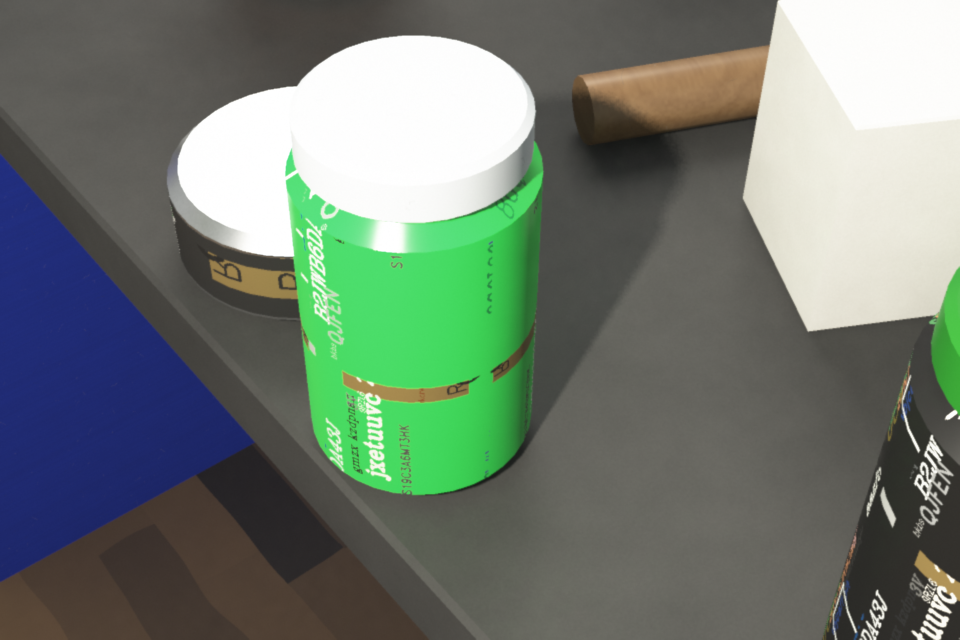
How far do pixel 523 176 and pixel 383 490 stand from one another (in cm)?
11.0

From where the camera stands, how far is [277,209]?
0.435 metres

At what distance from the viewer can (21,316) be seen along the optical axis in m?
1.057

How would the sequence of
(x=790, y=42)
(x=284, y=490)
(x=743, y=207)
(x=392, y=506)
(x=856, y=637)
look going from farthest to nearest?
(x=284, y=490), (x=743, y=207), (x=790, y=42), (x=392, y=506), (x=856, y=637)

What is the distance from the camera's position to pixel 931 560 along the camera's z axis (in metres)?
0.290

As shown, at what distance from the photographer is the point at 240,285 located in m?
0.439

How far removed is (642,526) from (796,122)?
13.5cm

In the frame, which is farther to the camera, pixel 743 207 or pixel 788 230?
pixel 743 207

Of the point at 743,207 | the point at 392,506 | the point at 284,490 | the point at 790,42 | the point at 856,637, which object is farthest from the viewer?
the point at 284,490

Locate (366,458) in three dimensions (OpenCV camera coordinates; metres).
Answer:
(-0.031, 0.038, 0.388)

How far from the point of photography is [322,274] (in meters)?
0.347

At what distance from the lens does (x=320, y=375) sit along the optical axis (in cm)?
37.8

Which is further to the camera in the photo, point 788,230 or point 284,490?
point 284,490

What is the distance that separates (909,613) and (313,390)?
16.8 centimetres

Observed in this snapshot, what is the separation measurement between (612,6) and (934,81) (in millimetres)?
199

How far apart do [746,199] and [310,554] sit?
81.5 cm

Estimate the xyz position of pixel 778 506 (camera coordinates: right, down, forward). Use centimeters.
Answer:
(8.4, 5.2, 39.9)

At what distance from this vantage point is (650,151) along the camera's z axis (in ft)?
1.685

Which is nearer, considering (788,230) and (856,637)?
(856,637)

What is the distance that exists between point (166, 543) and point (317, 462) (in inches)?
34.26

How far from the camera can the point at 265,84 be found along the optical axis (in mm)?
541

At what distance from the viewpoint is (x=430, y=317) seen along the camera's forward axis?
0.346 metres

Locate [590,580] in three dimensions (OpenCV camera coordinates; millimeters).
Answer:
(30, 70, 381)
